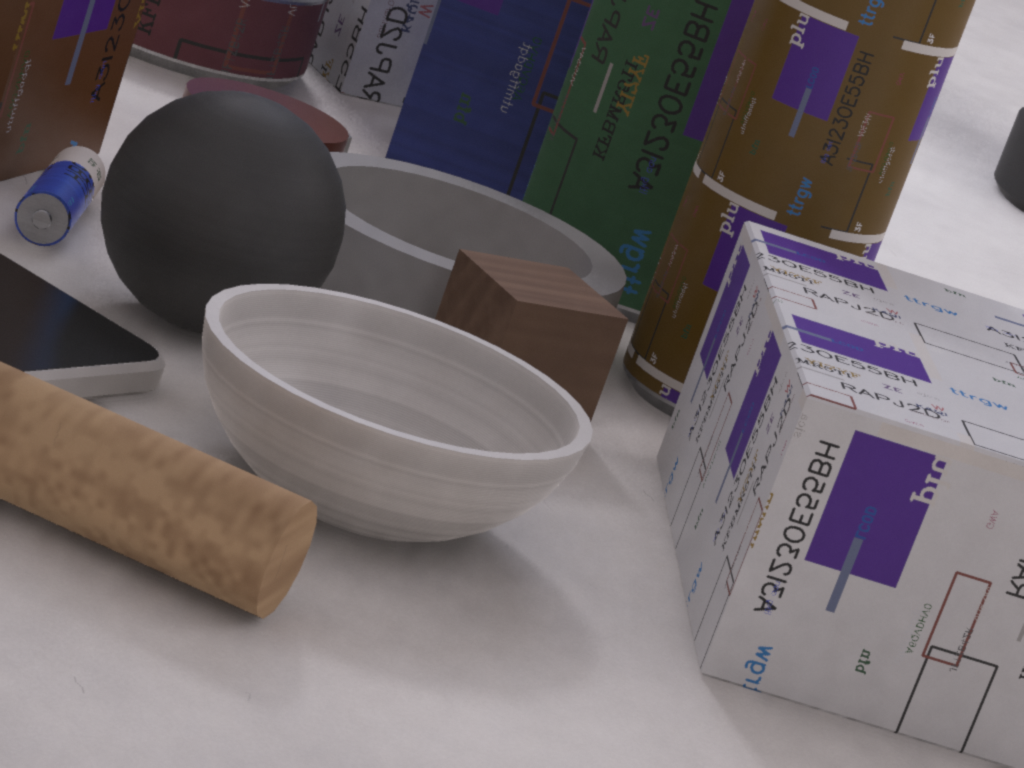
Could you check if the bowl near 394,392 is closer to the camera than 100 centimeters?
Answer:
yep
Could you check if the ball near 220,203 is closer to the camera than 60 centimeters?
Answer:
nope
Could you check if the spot at 237,142 is closer to the camera than 40 centimeters?
Answer:
nope
Could you check if the battery near 59,196 is closer to the camera than 190 centimeters?
Answer:
yep
Could you check if the spot at 822,353 is closer to the camera than 30 centimeters?
Answer:
nope
Could you check if the spot at 301,698 is closer to the camera than 130 centimeters?
Answer:
yep
farther from camera: the spot at 506,180 than the spot at 988,638?
Answer:
yep
Is the spot at 315,417 more distant from the camera than 100 centimeters?
Answer:
nope
